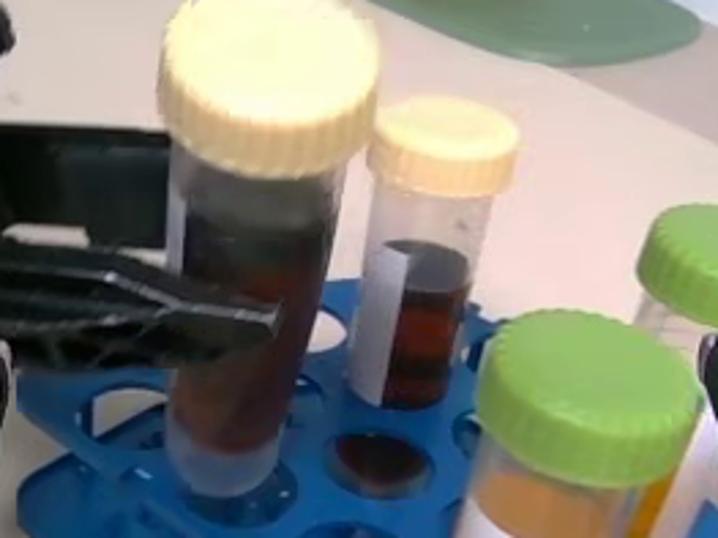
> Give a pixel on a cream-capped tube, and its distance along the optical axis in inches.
[255, 233], 8 inches
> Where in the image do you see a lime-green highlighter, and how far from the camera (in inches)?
There isn't a lime-green highlighter in this view.
